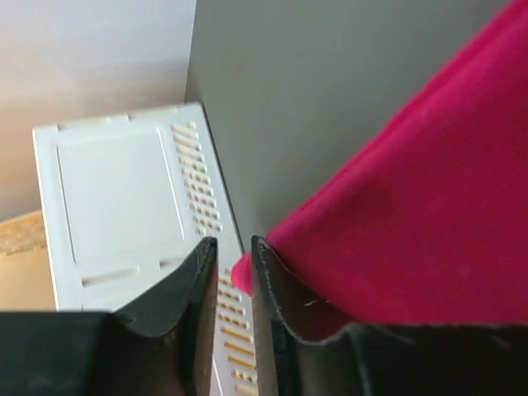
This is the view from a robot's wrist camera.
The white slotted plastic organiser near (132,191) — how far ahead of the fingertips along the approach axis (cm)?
approximately 4.4 cm
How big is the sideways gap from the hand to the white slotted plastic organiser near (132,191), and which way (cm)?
left 5.0 cm
